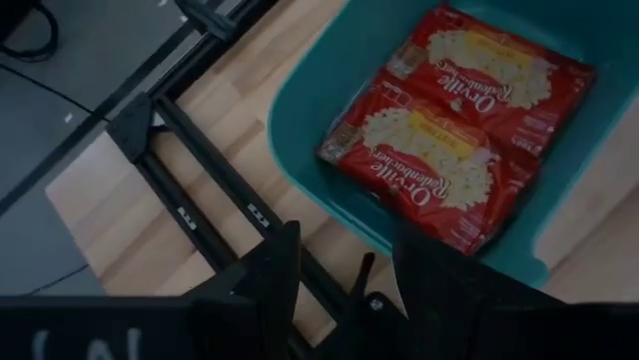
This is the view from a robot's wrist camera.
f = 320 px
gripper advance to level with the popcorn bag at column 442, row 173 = 15 cm
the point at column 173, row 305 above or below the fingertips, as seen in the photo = below
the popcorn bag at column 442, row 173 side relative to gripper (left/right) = right
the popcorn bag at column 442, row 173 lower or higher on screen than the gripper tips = higher
